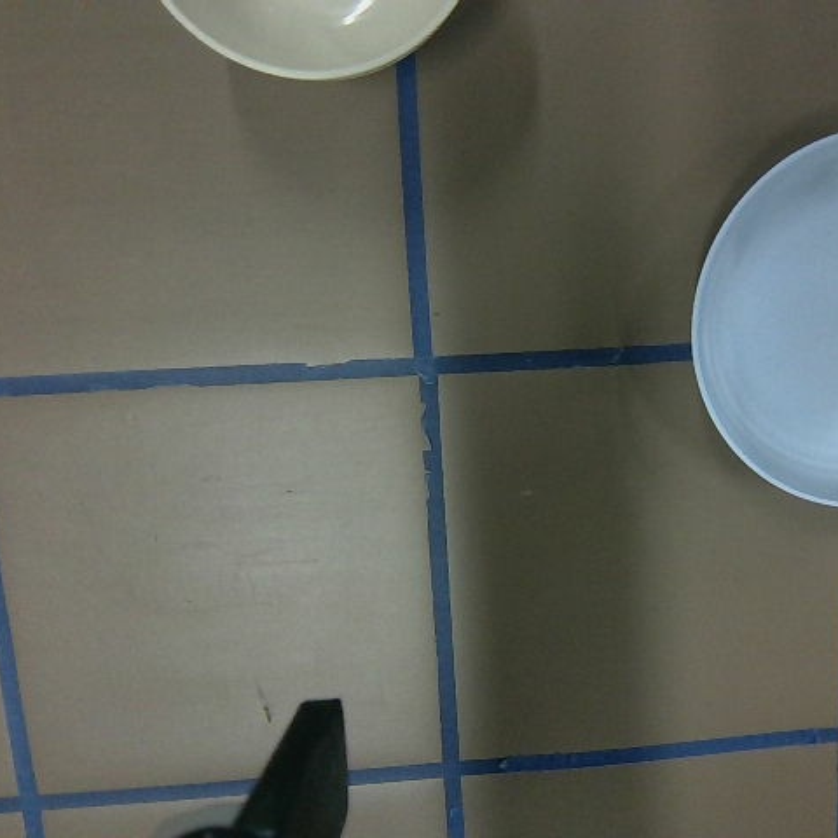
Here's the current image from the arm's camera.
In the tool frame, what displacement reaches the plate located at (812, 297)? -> right 5.6 in / up 3.7 in / forward 11.6 in
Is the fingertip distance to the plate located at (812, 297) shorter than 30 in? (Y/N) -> Y
